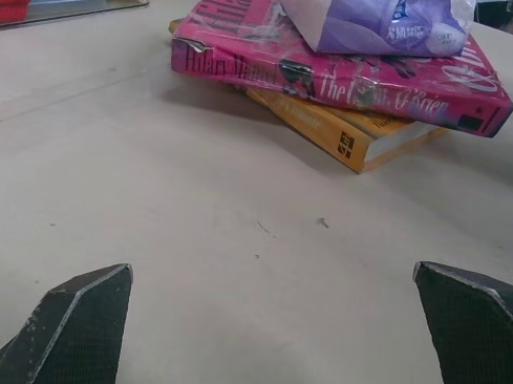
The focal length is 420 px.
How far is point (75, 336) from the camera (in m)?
0.069
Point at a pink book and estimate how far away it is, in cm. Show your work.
Position in the image: (373, 87)
Endpoints: (179, 24), (506, 92)
Size in pixels = √((506 - 179)² + (92 - 24)²) = 334 px
Physical size ≈ 23.7 cm
Distance from the camera = focal length · physical size / size in pixels = 420 · 23.7 / 334 = 29.8 cm
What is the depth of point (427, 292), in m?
0.094
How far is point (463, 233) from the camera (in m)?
0.257
